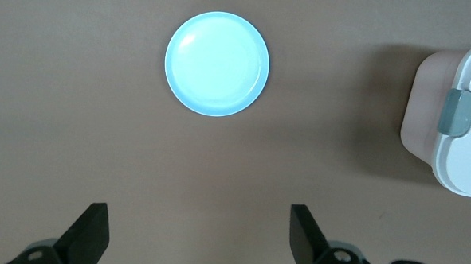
To aim the arm at the light blue plate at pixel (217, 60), jog it 0.3 in to the right and 4.3 in up.
Along the tool axis, the light blue plate sits beyond the tool tip by 16.2 in.
